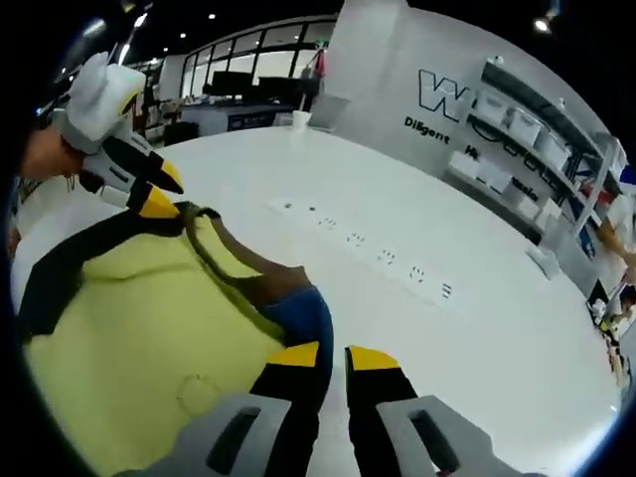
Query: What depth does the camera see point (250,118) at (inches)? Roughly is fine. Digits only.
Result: 67
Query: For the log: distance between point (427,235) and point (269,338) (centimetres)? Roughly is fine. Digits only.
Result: 28
